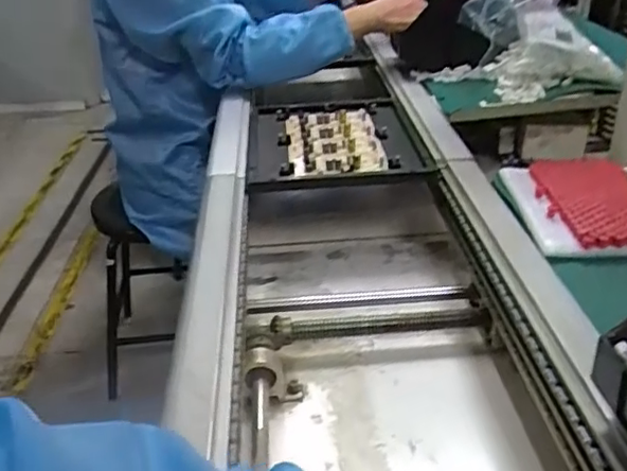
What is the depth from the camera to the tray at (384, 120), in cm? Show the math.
Opposite edges: (246, 185), (433, 169)
True size across the line of sight ≈ 26.3 cm
Size in the image = √((433 − 246)² + (185 − 169)²) = 188 px
Focal length ≈ 630 px
Depth = focal length × true size ÷ size in the image = 630 × 26.3 ÷ 188 = 88.1 cm
